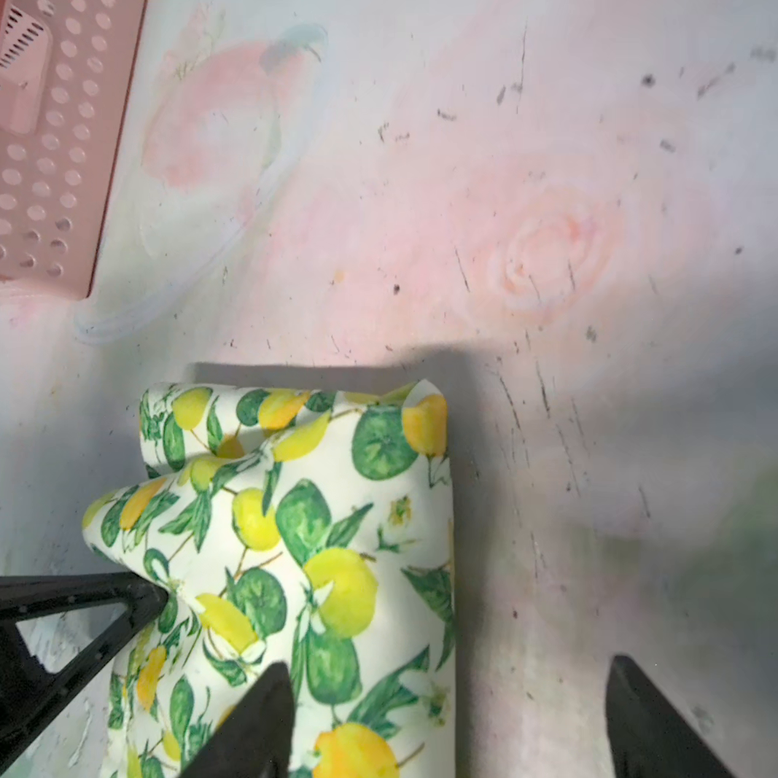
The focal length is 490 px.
To keep clear of the lemon-print skirt at pixel column 286, row 520, which way should the gripper head, right or left, from the camera's view?
Answer:
Right
Compared with panning left, does panning the camera right carry less or more chance of the pink perforated basket at pixel column 4, row 143 blocking the middle of the view?
Answer:
Less
